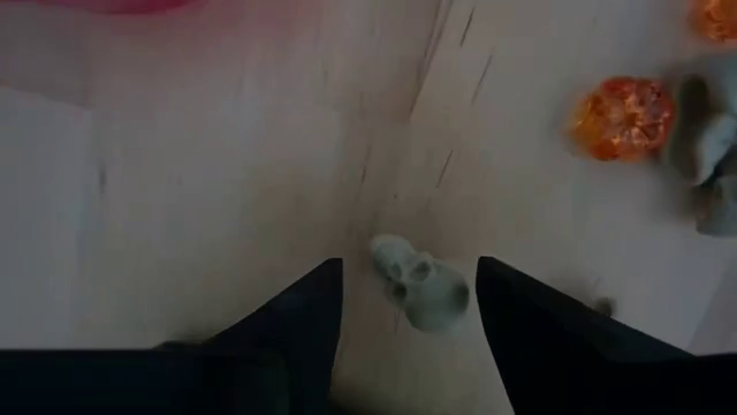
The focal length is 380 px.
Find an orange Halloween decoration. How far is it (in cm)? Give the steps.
Pixel: (625, 111)
Endpoints: (623, 77), (623, 159)
Size in the image = 159 - 77 = 82 px
Actual size ~ 2.2 cm
Depth = focal length * actual size / size in the image = 380 * 2.2 / 82 = 10.2 cm
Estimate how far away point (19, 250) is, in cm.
11.9
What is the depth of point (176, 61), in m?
0.107
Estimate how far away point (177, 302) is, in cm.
12.3
